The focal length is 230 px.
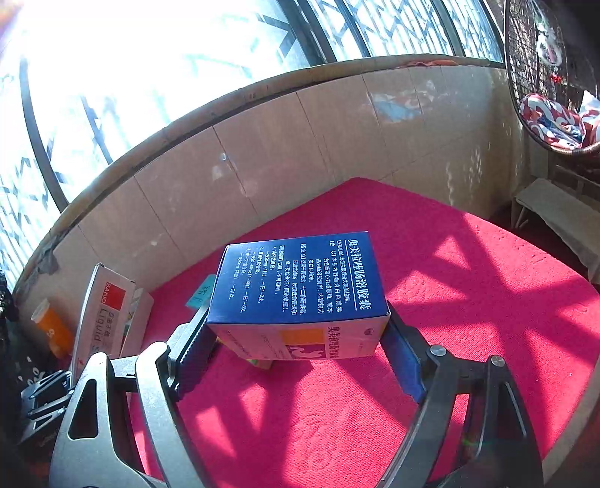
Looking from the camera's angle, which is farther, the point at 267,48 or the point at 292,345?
the point at 267,48

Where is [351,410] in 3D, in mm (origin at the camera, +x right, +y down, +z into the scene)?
(47, 141, 158)

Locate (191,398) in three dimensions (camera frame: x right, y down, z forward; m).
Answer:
(-0.130, 0.188, 0.217)

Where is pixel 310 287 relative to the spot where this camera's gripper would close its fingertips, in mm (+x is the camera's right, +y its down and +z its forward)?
(5, -19, -32)

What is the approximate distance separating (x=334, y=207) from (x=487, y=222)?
0.937 ft

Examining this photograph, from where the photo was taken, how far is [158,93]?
0.481m

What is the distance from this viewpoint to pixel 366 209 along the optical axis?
15.57 inches

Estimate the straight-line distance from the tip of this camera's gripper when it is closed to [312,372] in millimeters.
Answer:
117

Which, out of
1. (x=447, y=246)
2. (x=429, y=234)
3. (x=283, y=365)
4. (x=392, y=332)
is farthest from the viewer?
(x=429, y=234)

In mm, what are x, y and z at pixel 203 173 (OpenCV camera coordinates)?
(-196, -151, 438)

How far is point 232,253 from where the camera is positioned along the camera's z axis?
121 millimetres

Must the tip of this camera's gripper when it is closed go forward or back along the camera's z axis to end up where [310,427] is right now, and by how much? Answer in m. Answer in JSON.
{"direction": "forward", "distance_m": 0.028}

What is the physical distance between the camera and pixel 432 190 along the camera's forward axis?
2.296 feet

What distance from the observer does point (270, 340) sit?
0.324ft

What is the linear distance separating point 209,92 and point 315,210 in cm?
48.8

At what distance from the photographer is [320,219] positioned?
1.428 ft

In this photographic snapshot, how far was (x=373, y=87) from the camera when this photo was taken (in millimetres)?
484

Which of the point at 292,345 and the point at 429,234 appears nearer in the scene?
the point at 292,345

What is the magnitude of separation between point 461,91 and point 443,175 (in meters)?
0.390

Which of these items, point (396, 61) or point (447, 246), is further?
point (396, 61)

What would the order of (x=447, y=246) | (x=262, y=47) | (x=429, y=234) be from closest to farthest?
(x=447, y=246)
(x=429, y=234)
(x=262, y=47)

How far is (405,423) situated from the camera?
0.128m

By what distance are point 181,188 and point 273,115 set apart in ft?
0.819

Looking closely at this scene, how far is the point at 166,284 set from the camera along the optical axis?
480mm

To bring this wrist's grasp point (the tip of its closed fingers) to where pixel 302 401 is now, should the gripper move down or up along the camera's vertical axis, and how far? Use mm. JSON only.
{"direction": "down", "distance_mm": 110}

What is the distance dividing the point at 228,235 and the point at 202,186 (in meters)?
0.125

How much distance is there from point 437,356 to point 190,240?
1.675ft
